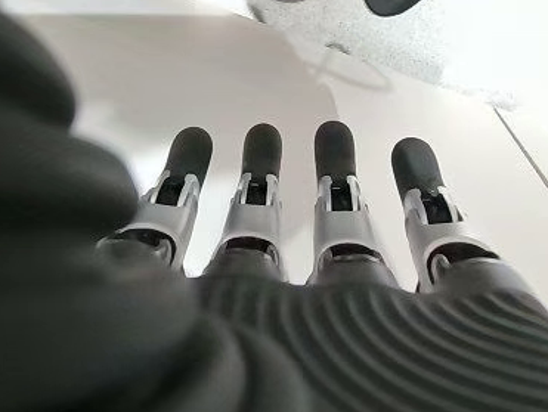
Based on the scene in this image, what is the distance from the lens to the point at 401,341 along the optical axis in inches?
2.53

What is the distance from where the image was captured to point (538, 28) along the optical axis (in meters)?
0.51

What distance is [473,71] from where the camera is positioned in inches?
21.80

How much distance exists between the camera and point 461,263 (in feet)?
0.28

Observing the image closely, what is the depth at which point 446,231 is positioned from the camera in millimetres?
95

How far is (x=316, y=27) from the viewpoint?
0.55m

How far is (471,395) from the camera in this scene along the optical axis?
0.194 feet

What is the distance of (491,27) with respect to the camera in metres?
0.52
